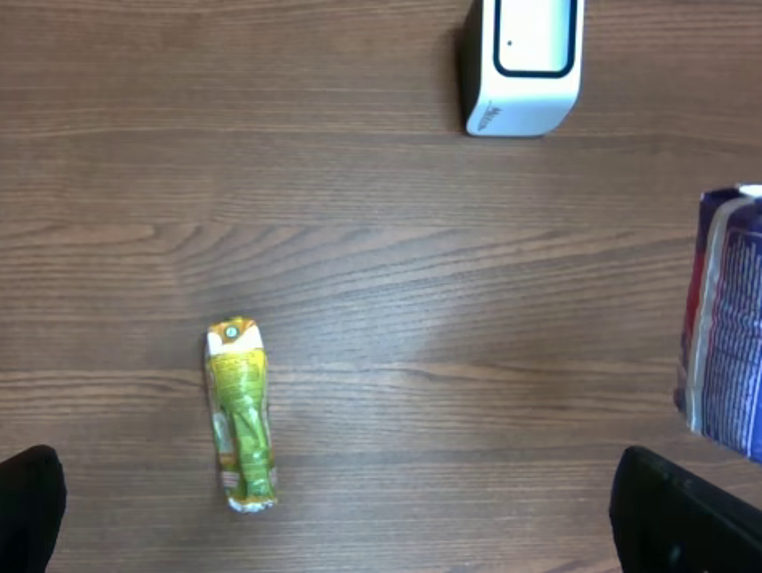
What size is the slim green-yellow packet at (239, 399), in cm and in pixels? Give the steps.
True size ≈ 13.8 cm
Opposite edges: (232, 319), (249, 512)
Apparent size = sqrt((249 - 232)^2 + (512 - 319)^2) = 194 px
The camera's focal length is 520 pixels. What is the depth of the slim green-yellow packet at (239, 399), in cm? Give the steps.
Depth = focal length * true size / apparent size = 520 * 13.8 / 194 = 37.0 cm
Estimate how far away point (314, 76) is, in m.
0.492
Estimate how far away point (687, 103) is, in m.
0.541
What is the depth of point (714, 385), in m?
0.223
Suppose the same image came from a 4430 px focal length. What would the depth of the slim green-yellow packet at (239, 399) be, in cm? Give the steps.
Depth = focal length * true size / apparent size = 4430 * 13.8 / 194 = 315.1 cm
